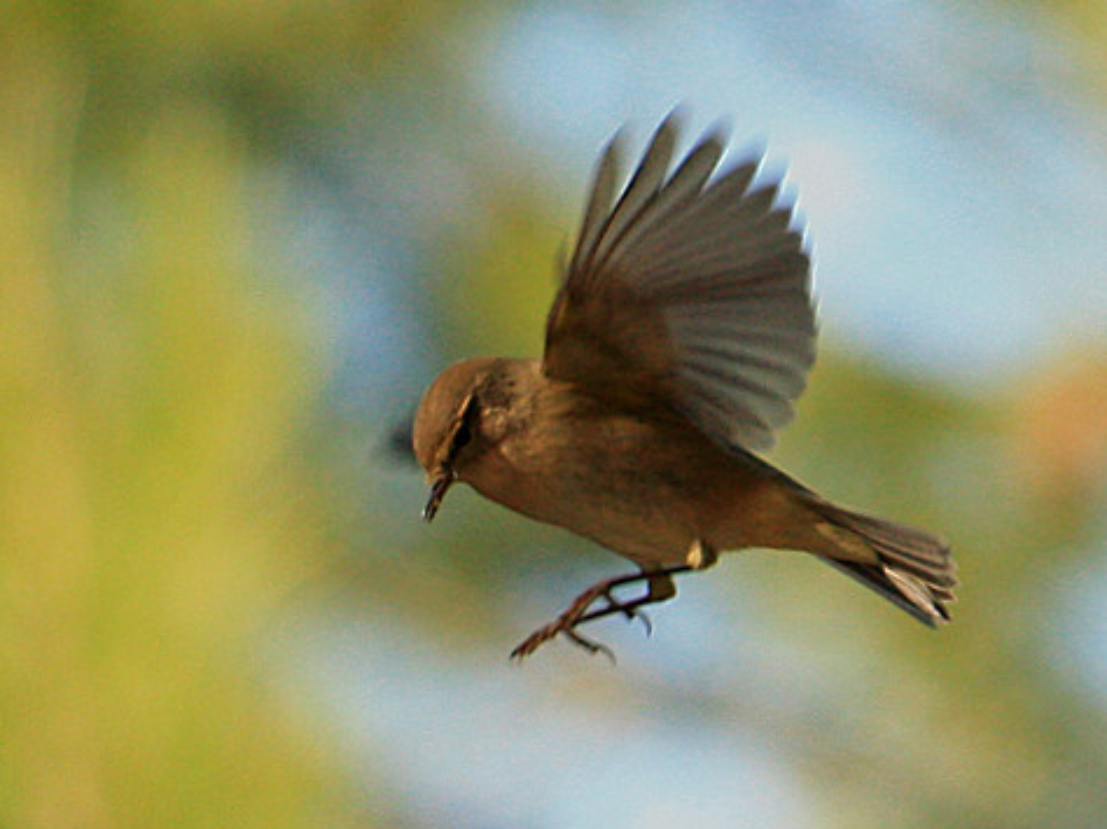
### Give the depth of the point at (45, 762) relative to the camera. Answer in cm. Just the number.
82.9

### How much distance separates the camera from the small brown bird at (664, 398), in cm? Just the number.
59.0

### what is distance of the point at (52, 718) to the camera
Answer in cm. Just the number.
82.8

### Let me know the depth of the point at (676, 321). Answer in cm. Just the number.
57.8

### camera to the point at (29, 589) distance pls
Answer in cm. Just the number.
84.1

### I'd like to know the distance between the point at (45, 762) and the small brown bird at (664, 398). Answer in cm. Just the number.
30.3

